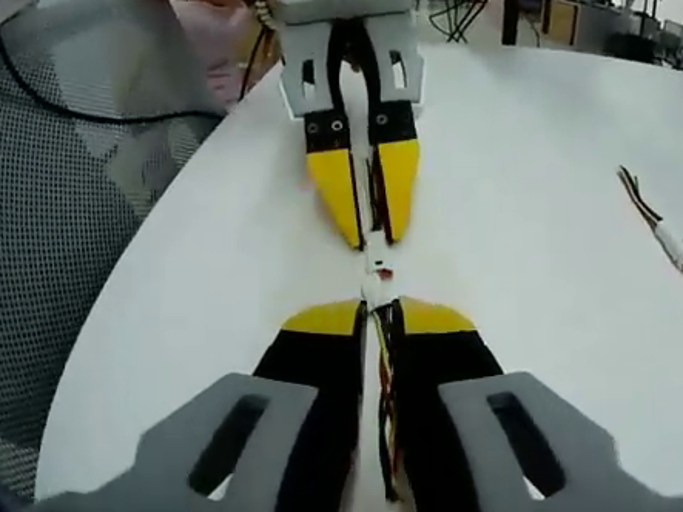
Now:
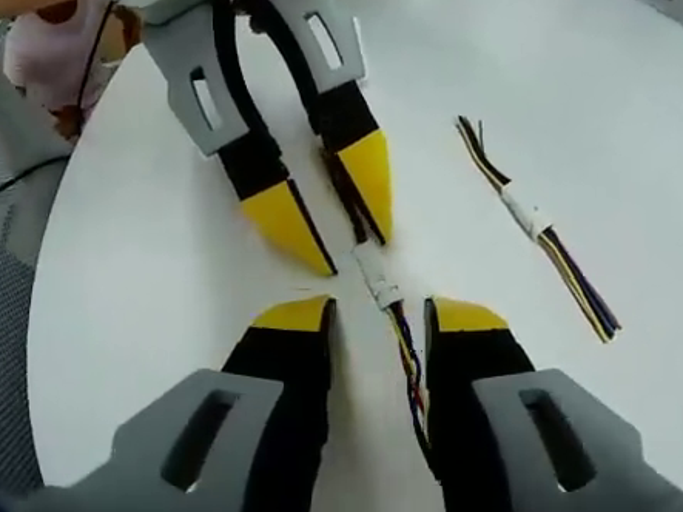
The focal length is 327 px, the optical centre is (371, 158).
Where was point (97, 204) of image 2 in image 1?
[261, 160]
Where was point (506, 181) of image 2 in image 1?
[659, 219]
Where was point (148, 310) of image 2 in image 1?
[317, 264]
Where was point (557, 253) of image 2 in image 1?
out of view
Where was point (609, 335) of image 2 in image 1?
out of view
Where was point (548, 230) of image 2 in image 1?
out of view
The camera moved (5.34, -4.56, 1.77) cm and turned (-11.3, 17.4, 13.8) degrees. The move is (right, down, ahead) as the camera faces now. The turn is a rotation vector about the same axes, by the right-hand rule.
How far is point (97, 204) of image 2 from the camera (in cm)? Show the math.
In image 1: (261, 160)
Lens distortion: too large to triangulate
Estimated depth ≈ 17.3 cm
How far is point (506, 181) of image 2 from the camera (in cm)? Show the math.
In image 1: (659, 219)
Lens distortion: too large to triangulate
Estimated depth ≈ 16.8 cm
